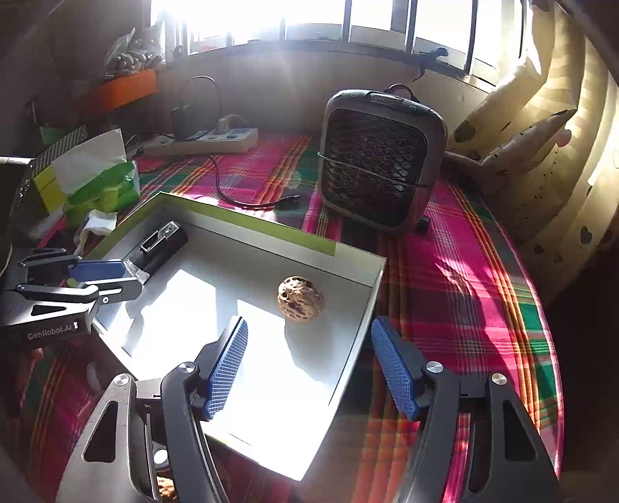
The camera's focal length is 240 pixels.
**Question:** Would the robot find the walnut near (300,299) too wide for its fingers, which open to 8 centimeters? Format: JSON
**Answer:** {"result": false}

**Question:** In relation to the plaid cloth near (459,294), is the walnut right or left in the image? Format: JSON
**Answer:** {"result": "left"}

